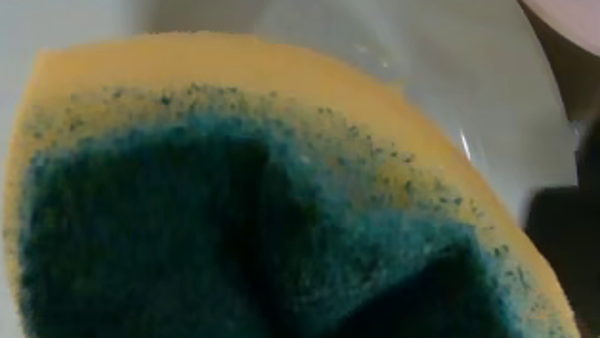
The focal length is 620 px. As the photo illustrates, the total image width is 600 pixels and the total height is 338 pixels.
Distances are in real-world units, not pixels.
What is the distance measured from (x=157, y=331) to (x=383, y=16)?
0.219 ft

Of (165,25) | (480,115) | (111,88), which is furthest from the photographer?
(480,115)

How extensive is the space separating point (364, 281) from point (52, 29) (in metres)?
0.058

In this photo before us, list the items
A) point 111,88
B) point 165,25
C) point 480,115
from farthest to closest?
point 480,115 > point 165,25 > point 111,88

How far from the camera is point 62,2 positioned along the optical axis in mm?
88

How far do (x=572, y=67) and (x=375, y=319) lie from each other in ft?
0.305

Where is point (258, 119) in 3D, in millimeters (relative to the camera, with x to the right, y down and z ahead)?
(-4, -5, 64)

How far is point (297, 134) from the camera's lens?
0.065m

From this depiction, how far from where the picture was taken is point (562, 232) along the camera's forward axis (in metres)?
0.107

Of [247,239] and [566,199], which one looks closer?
[247,239]

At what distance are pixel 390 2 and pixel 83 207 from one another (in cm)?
6.5

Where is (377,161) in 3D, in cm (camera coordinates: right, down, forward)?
(0.8, -0.1, 6.7)

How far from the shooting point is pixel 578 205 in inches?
4.07

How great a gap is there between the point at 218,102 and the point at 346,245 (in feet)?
0.068

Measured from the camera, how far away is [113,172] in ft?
0.206

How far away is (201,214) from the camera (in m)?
0.065

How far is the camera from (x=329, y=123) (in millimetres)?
66

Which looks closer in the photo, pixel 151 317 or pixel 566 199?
pixel 151 317

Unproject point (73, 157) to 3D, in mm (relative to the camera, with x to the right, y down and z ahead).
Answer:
(-23, -1, 62)

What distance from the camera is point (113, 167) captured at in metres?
0.063

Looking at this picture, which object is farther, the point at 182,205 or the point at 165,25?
the point at 165,25

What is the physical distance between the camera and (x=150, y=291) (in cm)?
6.6
